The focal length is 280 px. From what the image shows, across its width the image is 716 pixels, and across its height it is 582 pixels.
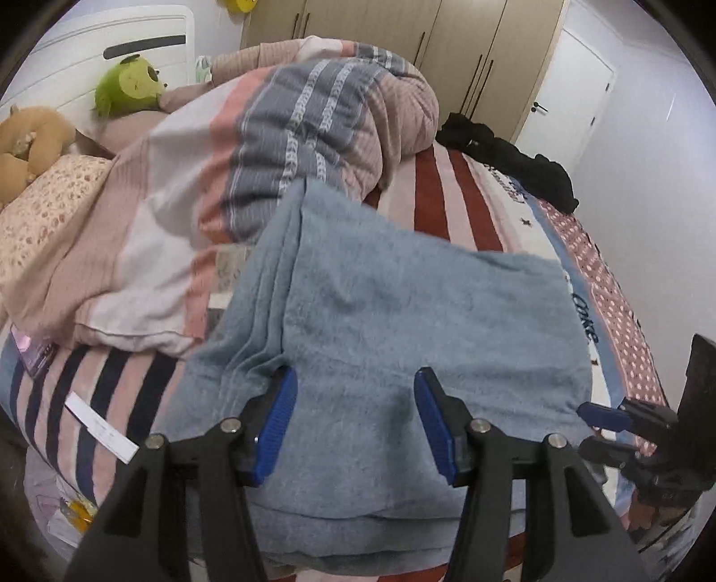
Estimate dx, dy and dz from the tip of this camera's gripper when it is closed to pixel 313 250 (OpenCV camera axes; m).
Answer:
(-0.021, -0.060, 0.006)

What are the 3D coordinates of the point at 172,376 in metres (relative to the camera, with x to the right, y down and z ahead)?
(-0.194, 0.079, 0.237)

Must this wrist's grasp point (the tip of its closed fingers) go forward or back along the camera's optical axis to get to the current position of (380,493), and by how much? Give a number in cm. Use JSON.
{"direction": "back", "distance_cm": 3.4}

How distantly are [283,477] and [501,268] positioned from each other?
194 mm

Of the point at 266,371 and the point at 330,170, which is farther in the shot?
the point at 330,170

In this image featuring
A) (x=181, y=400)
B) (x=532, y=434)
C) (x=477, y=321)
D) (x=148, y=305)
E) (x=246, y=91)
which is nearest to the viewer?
(x=181, y=400)

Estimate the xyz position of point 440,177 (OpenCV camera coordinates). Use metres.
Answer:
(0.241, -0.356, 0.703)

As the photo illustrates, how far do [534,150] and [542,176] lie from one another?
6.004 ft

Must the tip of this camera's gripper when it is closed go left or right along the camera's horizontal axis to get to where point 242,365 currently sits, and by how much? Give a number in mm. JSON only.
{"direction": "left", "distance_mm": 49}

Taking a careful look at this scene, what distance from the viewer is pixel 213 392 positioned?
106mm

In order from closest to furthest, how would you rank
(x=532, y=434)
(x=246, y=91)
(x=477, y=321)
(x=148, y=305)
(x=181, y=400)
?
(x=181, y=400), (x=532, y=434), (x=477, y=321), (x=148, y=305), (x=246, y=91)

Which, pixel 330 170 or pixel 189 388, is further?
pixel 330 170

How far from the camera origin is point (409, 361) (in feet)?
0.45

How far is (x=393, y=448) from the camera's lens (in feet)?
0.36

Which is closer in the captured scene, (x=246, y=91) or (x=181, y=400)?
(x=181, y=400)

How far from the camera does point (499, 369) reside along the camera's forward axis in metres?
0.14

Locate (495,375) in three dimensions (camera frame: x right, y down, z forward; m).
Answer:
(0.081, 0.042, 0.141)

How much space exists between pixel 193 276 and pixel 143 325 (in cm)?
8.0

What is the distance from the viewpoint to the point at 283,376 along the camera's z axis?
0.10 metres

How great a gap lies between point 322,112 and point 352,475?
15.95 inches

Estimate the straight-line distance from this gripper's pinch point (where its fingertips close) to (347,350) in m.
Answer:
0.01

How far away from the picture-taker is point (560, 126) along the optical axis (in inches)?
66.47

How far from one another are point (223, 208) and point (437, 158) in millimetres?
792

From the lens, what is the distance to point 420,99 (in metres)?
0.59

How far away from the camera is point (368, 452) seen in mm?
108

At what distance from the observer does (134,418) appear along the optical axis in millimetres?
196

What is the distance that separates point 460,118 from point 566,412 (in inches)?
48.92
